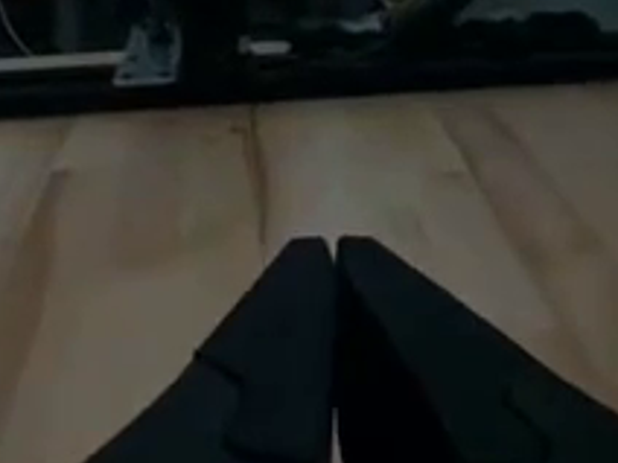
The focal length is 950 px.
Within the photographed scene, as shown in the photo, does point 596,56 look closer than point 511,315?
No

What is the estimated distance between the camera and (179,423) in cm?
6.5

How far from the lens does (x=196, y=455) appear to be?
6.1cm

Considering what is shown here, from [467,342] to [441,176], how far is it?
541 millimetres

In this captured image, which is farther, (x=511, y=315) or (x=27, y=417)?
(x=511, y=315)

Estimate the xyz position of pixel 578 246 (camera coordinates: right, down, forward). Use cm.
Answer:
(14.6, 0.7, 52.6)

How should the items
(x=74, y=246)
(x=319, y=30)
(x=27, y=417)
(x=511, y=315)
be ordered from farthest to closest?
(x=319, y=30) → (x=74, y=246) → (x=511, y=315) → (x=27, y=417)

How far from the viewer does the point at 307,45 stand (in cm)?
81.8

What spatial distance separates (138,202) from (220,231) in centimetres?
7.3

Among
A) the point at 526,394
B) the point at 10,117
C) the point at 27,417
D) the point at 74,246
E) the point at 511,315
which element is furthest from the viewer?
the point at 10,117

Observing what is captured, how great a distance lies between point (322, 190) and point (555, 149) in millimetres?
168

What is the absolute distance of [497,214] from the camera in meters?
0.563

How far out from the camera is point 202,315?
472 mm

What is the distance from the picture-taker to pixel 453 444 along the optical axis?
66 millimetres

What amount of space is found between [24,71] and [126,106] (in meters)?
0.117

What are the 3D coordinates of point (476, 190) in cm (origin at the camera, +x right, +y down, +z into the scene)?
(10.3, -2.6, 59.4)

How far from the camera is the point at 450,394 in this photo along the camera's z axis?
0.233 feet

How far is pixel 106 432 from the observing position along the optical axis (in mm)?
395

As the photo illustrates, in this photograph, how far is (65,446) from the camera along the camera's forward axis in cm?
38.6

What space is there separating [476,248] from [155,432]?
0.473m

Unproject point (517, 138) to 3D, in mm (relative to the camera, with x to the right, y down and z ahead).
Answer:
(146, -67, 674)

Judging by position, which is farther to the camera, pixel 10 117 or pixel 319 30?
pixel 319 30

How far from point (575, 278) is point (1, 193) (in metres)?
0.363
